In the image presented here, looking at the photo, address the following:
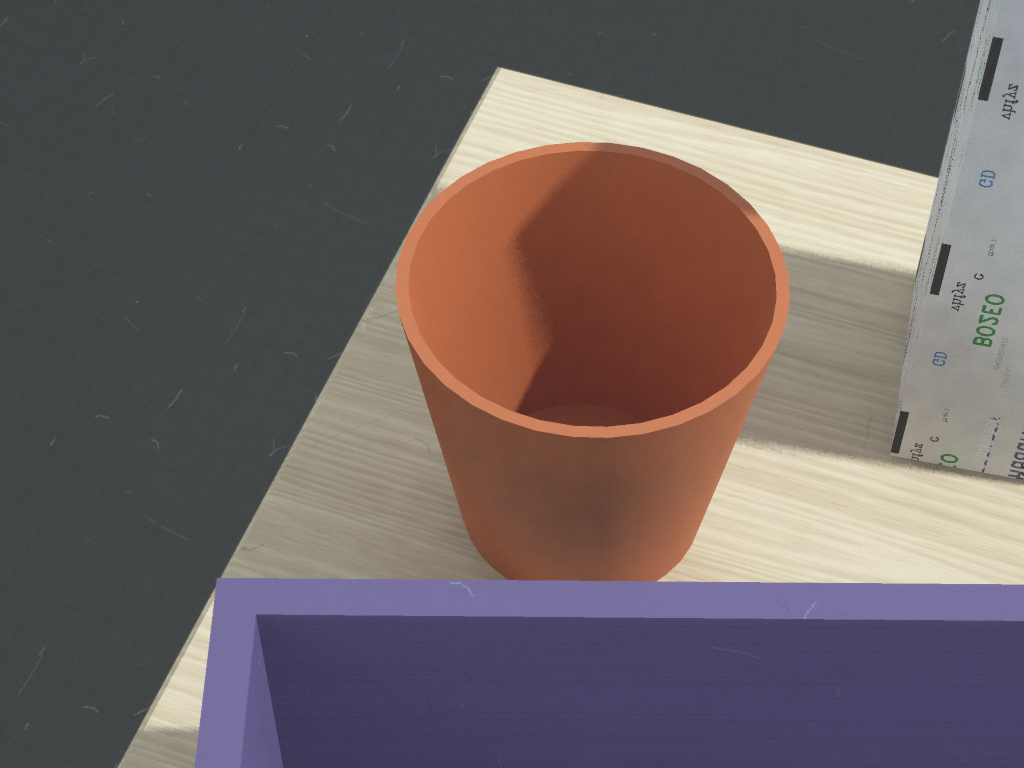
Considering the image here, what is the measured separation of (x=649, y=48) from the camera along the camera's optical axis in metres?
1.556

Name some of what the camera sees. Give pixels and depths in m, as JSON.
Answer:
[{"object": "cup", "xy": [589, 340], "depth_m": 0.533}]

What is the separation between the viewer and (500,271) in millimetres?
509

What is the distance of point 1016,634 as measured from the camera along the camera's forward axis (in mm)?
427

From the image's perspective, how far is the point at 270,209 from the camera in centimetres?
145.0

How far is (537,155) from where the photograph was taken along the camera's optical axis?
0.491 meters

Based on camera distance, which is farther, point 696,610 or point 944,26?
point 944,26

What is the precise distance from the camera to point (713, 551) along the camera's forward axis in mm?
523

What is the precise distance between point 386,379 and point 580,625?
0.151 metres

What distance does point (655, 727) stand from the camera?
18.07 inches

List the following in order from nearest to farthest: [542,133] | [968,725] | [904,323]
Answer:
[968,725]
[904,323]
[542,133]

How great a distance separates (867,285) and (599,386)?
91 millimetres

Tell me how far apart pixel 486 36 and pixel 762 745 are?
3.795 feet

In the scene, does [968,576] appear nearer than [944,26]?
Yes

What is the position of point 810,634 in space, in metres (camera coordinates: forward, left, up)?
(0.427, -0.063, -0.053)

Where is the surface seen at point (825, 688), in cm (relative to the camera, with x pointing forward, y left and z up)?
(44.5, -6.9, -6.7)

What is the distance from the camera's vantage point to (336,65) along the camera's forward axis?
5.065 feet

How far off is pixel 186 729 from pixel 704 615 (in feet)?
0.463
